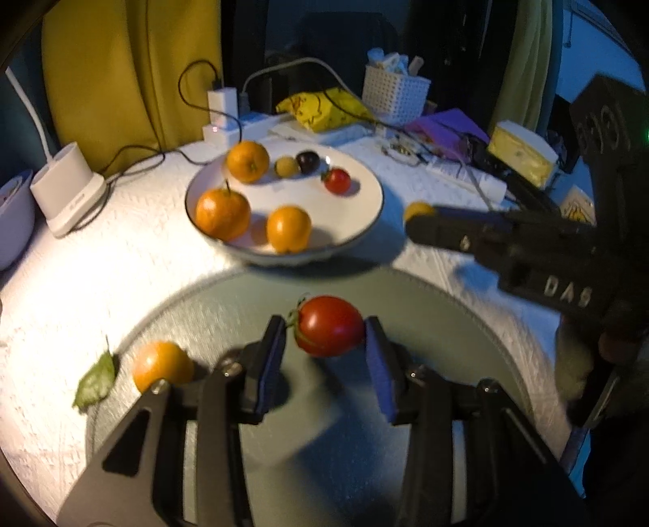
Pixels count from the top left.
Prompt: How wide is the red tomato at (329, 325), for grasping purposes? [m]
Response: about 0.033 m

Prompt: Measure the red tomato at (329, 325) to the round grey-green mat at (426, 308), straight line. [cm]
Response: about 9.7 cm

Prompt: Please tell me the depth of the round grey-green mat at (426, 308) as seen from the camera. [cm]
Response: about 17.0 cm

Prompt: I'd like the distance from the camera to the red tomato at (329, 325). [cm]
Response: about 10.7 cm

